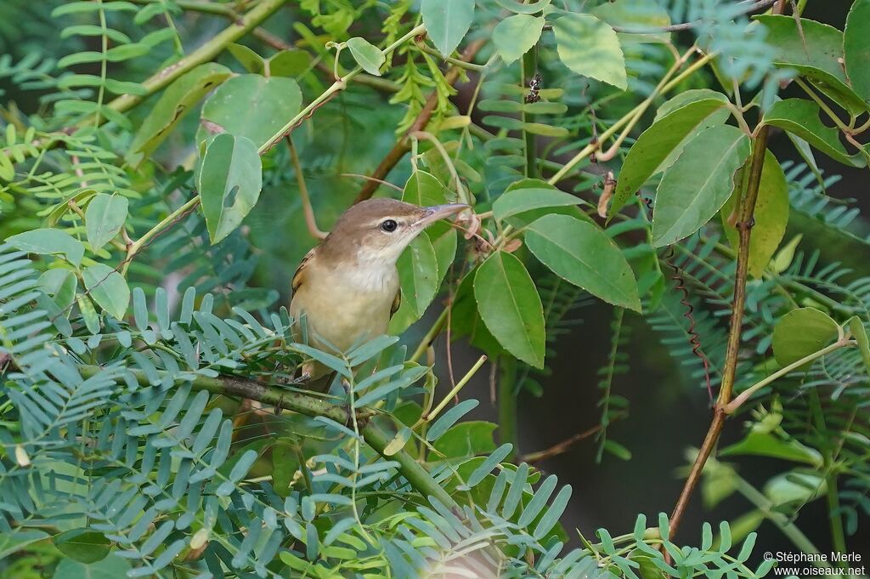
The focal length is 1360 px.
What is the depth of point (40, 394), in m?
0.29
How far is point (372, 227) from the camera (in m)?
0.49
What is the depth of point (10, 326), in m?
0.30
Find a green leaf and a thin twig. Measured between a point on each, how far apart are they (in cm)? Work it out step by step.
Green leaf: pixel (762, 216), depth: about 39.8 cm
Thin twig: pixel (733, 330), depth: about 38.6 cm
Gap in the image plane: about 3.5 cm
Depth gap = 39.8 - 38.6 = 1.2 cm
Straight-line distance = sqrt(gap in the image plane^2 + depth gap^2) = sqrt(3.5^2 + 1.2^2) = 3.7 cm
